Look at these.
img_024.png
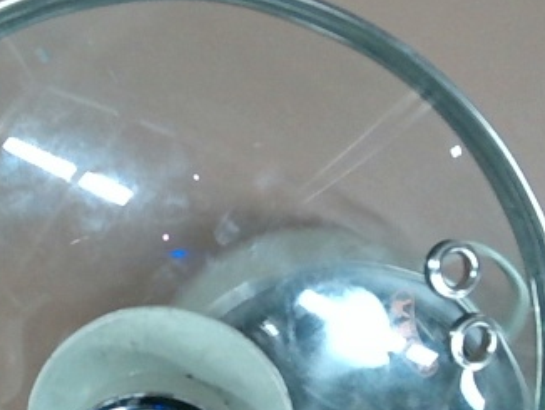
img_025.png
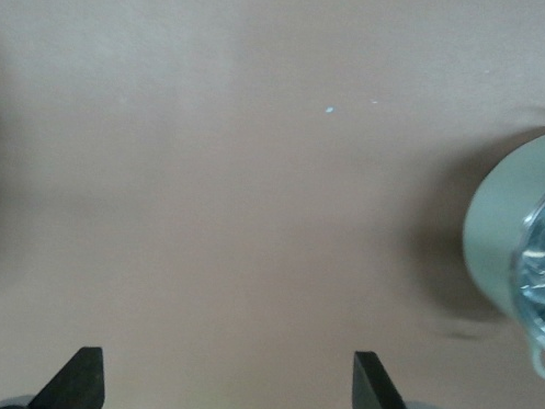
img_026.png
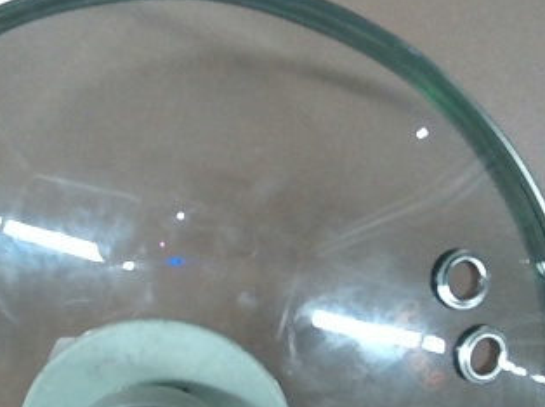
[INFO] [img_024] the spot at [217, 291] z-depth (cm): 22.1
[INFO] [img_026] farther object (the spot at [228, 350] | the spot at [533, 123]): spot at [533, 123]
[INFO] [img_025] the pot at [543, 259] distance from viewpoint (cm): 51.9
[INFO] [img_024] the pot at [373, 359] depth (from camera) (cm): 20.2
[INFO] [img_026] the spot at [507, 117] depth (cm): 27.9
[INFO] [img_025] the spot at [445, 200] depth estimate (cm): 55.3
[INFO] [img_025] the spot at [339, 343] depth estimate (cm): 60.9
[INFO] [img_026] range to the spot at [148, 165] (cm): 24.2
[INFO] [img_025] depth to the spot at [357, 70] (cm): 51.6
